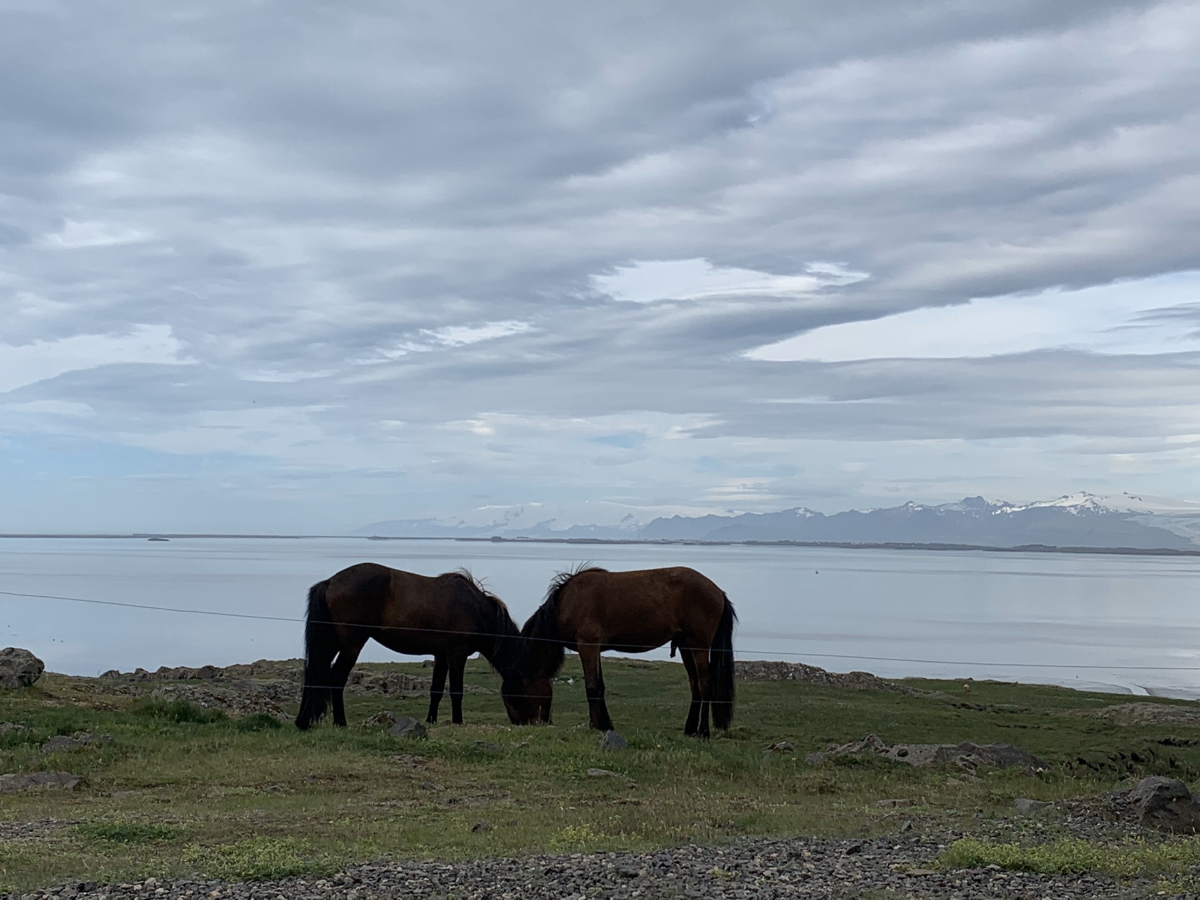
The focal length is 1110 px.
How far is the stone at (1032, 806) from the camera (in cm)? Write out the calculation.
Opposite edges: (1014, 800), (1048, 806)
Physical size ≈ 31.0 cm
Size in the image = √((1048 − 1014)² + (806 − 800)²) = 35 px
Distance = focal length × physical size ÷ size in the image = 1110 × 31.0 ÷ 35 = 983.1 cm
